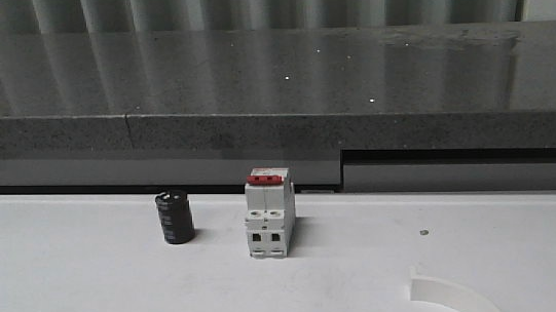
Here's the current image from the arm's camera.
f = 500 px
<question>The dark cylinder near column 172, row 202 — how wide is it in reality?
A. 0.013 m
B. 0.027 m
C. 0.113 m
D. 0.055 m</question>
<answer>B</answer>
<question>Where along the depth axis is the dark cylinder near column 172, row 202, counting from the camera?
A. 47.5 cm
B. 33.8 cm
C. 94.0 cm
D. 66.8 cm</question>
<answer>A</answer>
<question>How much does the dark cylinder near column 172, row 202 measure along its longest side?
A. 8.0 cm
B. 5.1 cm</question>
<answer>B</answer>
